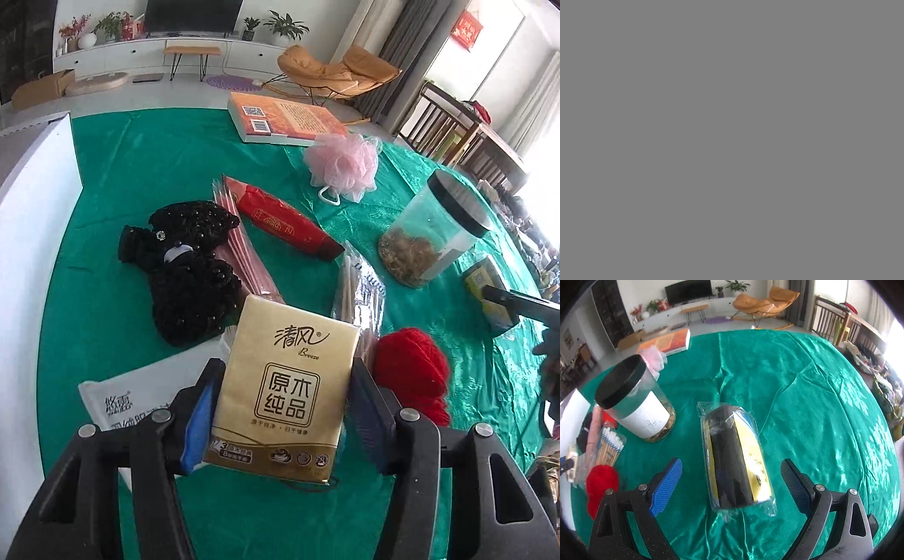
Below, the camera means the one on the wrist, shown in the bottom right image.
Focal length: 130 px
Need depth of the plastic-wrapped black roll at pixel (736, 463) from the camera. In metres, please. 0.119 m
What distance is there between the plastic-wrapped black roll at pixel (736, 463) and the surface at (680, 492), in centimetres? 10.0 cm
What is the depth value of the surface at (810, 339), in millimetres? 344 mm
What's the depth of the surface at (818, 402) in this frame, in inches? 8.3 in
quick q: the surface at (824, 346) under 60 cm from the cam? Yes
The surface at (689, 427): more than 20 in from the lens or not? No
